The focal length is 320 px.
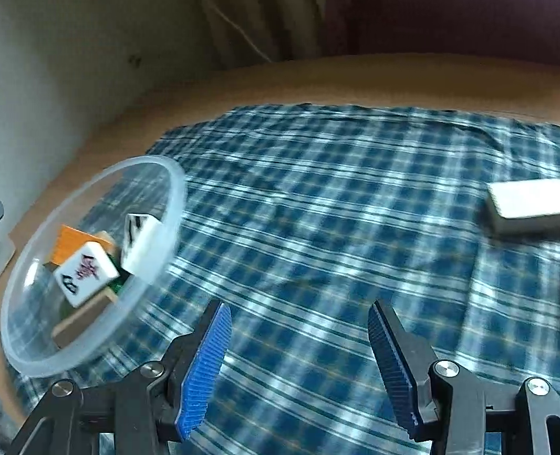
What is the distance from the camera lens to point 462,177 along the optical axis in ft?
0.629

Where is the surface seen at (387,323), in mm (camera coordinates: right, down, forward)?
(34, 31, 96)

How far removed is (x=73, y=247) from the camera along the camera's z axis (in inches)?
7.77

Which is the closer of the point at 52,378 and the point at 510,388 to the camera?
the point at 510,388

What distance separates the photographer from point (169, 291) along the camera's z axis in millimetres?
210

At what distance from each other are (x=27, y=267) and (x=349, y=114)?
36.4 centimetres

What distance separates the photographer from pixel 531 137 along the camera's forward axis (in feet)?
0.628

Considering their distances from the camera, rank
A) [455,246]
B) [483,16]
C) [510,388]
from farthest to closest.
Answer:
[483,16]
[455,246]
[510,388]

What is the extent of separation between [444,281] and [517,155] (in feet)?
0.412

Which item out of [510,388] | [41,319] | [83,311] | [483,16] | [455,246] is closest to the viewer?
[510,388]

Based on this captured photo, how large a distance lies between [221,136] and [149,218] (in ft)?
0.529

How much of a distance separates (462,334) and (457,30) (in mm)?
437

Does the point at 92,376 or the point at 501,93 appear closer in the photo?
the point at 92,376

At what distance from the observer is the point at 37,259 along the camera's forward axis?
0.274 m

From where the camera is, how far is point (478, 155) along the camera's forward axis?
198 mm

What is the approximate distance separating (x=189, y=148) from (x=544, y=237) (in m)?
0.341

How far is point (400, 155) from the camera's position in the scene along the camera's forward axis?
0.228 metres

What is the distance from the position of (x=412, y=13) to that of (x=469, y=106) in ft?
0.826

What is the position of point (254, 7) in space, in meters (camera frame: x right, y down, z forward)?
(-0.065, -0.485, 0.593)

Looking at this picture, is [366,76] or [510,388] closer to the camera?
[510,388]

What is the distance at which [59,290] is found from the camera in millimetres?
259

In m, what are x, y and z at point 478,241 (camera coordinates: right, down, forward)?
(0.109, 0.008, 0.155)

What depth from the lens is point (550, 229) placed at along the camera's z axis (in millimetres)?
138
